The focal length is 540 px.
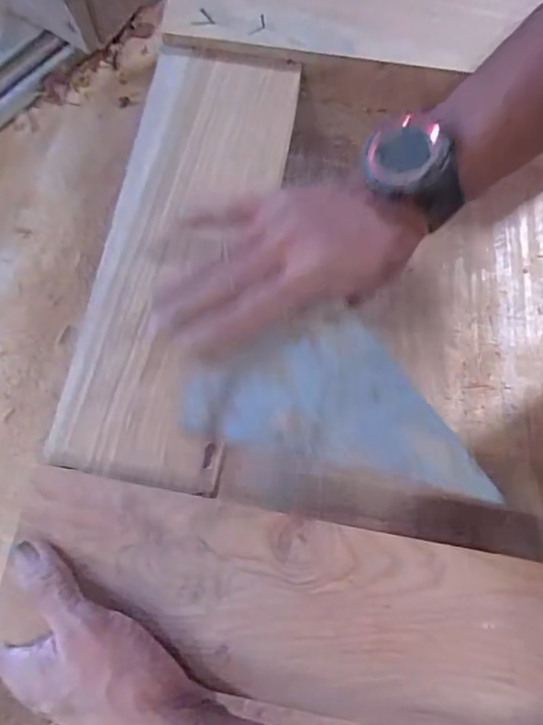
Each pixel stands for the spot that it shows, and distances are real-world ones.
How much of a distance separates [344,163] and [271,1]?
143 millimetres

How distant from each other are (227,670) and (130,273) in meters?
0.253

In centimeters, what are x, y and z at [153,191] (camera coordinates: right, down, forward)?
(-8.4, -12.2, 38.6)

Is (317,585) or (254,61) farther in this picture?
(254,61)

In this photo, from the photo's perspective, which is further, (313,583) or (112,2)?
(112,2)

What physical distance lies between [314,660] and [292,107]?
373 millimetres

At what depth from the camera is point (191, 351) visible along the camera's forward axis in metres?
0.309

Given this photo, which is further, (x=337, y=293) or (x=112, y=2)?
(x=112, y=2)

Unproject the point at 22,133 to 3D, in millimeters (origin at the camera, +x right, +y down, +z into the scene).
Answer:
(-234, -215, 509)

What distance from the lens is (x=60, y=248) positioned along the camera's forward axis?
47.9 cm

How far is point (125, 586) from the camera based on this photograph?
0.316m

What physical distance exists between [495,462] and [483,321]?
116mm

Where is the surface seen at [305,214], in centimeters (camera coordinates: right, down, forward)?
(2.1, -9.1, 33.1)

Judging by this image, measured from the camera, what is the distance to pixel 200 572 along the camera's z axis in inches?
12.43

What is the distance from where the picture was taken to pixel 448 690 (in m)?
0.294

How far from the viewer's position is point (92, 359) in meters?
0.367

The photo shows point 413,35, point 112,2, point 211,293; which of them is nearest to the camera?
point 211,293

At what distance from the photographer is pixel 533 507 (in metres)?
0.412

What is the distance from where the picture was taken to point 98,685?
0.267 metres

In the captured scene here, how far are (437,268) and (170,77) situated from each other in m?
0.262

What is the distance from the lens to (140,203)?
38.5 cm

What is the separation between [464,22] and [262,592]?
0.422 m

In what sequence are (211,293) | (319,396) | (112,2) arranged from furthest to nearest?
(112,2), (211,293), (319,396)
